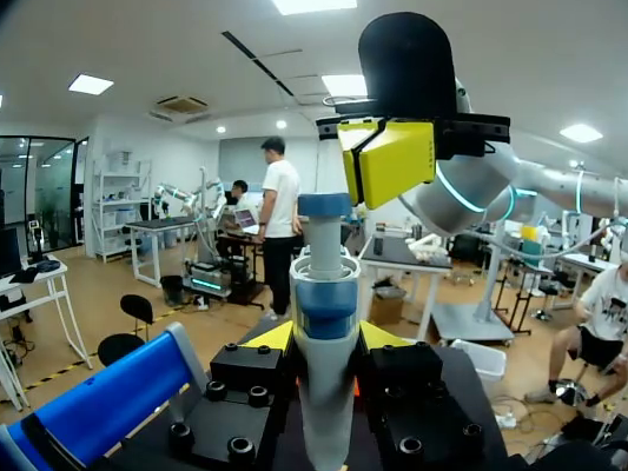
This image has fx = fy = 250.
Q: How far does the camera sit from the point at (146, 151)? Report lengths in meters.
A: 3.98 metres
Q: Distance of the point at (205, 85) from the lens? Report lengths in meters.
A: 2.68 metres
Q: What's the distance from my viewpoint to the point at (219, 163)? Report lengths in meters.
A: 5.98 metres
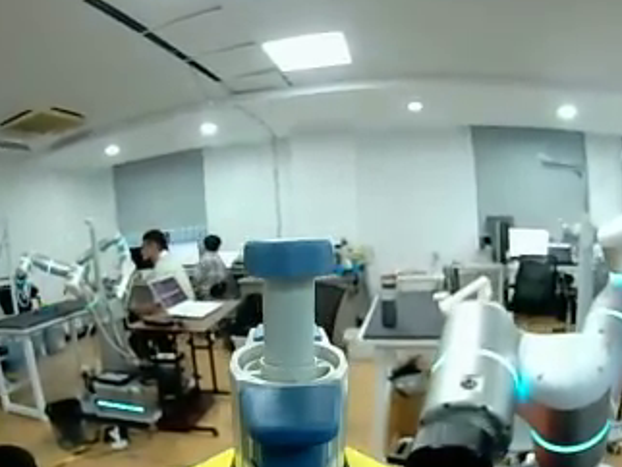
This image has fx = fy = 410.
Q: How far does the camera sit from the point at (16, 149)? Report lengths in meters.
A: 3.74 metres
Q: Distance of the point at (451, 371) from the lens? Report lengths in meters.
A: 0.38 metres
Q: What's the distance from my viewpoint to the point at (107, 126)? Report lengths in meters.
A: 4.02 metres
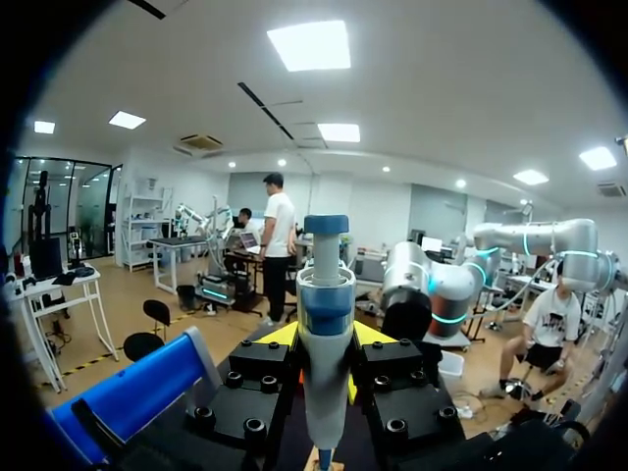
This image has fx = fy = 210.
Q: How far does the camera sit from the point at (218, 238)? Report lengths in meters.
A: 2.72 metres
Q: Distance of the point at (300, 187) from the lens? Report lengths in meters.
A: 5.52 metres
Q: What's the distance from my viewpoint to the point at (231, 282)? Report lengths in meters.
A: 2.53 metres
